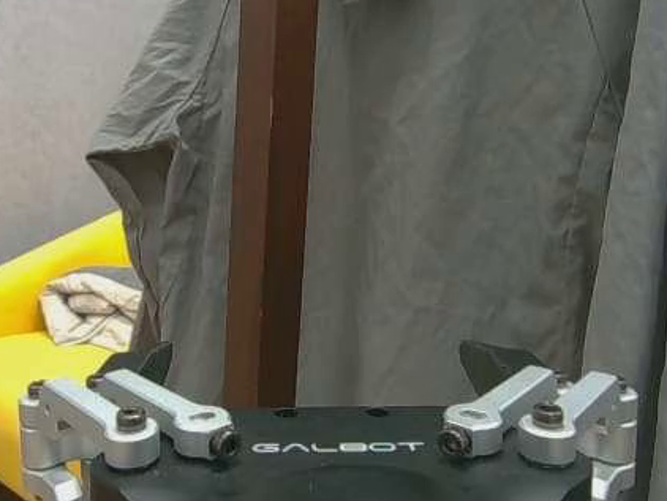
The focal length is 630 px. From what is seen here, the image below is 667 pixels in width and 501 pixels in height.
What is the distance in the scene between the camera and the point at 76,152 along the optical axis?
6.880ft

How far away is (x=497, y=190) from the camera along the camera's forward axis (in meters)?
0.37

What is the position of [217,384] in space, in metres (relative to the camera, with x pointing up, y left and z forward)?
(-0.116, 0.102, 0.544)

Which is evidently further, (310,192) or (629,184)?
(310,192)

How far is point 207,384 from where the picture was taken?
550 mm

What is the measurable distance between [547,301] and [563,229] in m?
0.04

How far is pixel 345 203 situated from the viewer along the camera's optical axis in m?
0.46

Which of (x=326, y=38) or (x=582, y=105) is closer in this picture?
(x=582, y=105)

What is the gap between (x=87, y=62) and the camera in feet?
6.83

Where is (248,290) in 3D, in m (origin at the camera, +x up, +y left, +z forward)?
(-0.025, 0.055, 0.405)

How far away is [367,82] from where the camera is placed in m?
0.43

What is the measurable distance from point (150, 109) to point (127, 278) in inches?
48.74

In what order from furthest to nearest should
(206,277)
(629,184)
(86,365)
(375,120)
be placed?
(86,365) → (206,277) → (375,120) → (629,184)

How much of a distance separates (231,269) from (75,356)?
1296 millimetres

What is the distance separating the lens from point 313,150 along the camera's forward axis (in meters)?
0.47

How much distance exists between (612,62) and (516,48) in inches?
2.10

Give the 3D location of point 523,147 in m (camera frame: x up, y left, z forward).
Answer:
(0.059, -0.108, 0.360)

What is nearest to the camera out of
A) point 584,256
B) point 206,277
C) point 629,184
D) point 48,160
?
point 629,184

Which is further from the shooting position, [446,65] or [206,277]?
[206,277]

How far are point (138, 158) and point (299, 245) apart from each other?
0.22m

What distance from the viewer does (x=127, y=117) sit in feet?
1.79

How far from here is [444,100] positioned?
374 mm

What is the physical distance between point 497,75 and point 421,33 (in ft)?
0.18
